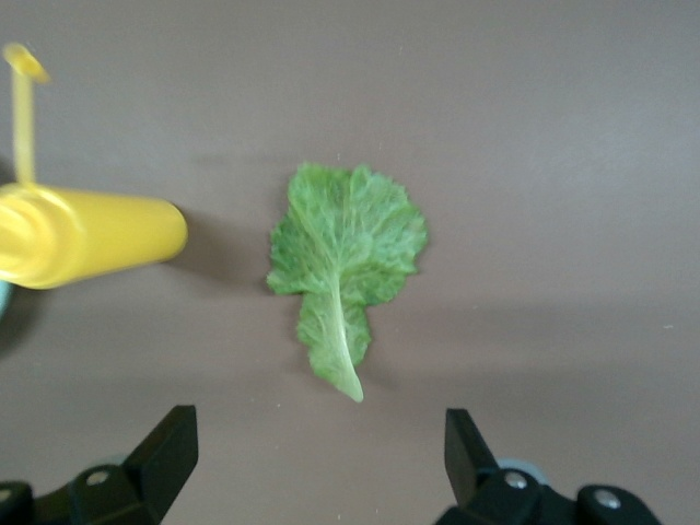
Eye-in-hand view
> From the camera's view, which side of the green lettuce leaf should I push, left or right, to slide it away from the yellow squeeze bottle at (x=63, y=235)?
left
> After rotating the frame by 180°, which direction from the yellow squeeze bottle at (x=63, y=235), right or left, would you look to find the green lettuce leaf?
left
> A list sorted from nearest to farthest from the camera puts the green lettuce leaf before the yellow squeeze bottle at (x=63, y=235). Is that order correct or wrong?
wrong
